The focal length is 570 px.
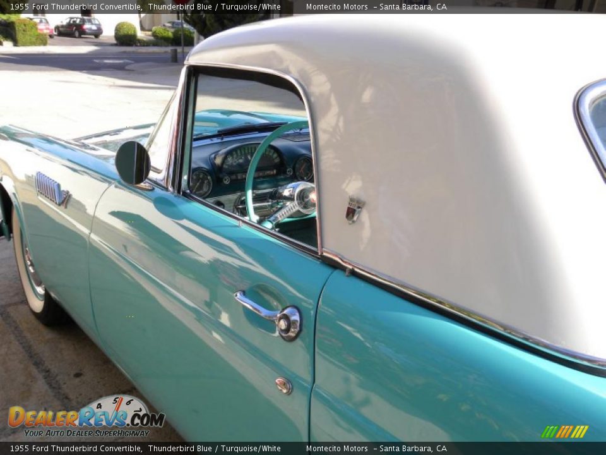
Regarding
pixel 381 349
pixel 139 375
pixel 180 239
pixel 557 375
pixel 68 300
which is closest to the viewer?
pixel 557 375

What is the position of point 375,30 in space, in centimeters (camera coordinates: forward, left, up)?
(132, -17, 46)

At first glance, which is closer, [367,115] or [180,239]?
[367,115]

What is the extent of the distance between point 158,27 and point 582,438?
151 feet

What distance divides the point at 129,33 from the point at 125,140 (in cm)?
3798

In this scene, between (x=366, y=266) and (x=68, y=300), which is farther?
(x=68, y=300)

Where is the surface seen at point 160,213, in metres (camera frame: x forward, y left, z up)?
(1.92, 0.48, 0.05)

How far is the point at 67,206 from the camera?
2471 millimetres

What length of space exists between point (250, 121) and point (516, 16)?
6.59ft

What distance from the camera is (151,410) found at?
2.68m

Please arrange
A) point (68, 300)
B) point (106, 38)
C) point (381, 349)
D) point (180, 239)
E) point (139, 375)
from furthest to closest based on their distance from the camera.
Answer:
point (106, 38) → point (68, 300) → point (139, 375) → point (180, 239) → point (381, 349)

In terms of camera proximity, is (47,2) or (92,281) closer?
(92,281)

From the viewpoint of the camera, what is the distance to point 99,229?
221cm

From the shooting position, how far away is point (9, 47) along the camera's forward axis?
29.9 m

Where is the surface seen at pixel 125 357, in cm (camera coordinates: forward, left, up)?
(221, 69, -51)

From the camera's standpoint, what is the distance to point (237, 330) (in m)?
1.53

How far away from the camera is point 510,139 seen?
1061mm

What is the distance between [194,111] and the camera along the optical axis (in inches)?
81.0

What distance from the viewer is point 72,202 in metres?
2.44

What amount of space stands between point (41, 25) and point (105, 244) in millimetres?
43991

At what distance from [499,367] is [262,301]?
629 millimetres

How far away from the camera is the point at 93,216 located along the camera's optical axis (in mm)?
2266

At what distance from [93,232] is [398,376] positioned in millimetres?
1538
